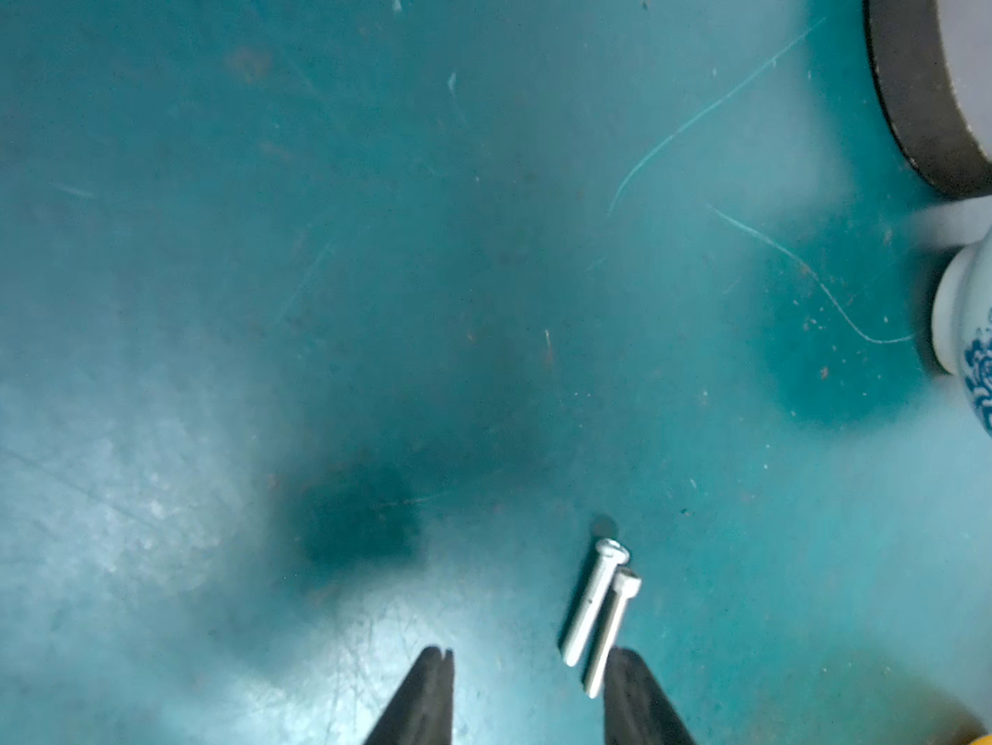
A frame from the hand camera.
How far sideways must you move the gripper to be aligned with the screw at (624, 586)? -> Right by 0.026 m.
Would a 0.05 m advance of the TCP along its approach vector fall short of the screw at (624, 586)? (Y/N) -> N.
